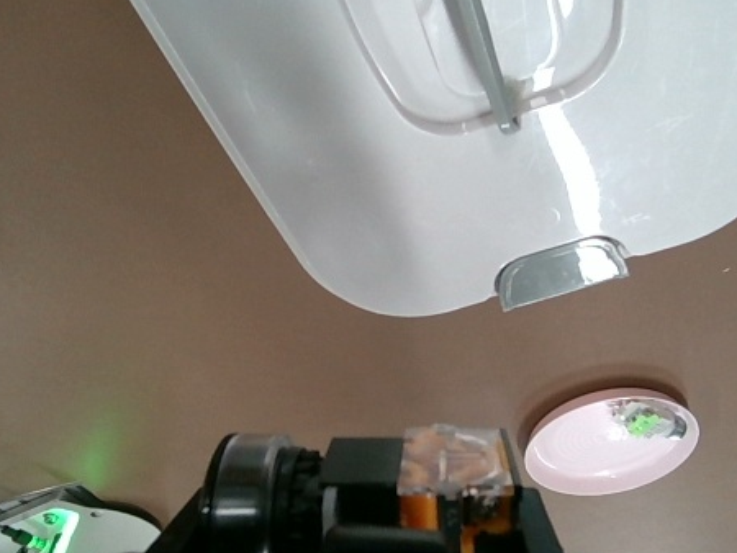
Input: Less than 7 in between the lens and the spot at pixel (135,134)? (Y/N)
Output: N.
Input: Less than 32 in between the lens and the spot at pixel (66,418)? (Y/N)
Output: Y.
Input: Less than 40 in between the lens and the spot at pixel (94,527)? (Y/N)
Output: Y.
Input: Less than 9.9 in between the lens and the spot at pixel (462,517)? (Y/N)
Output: Y.
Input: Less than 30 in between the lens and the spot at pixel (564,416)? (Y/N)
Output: Y.
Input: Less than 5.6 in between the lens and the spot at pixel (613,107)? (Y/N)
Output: N.
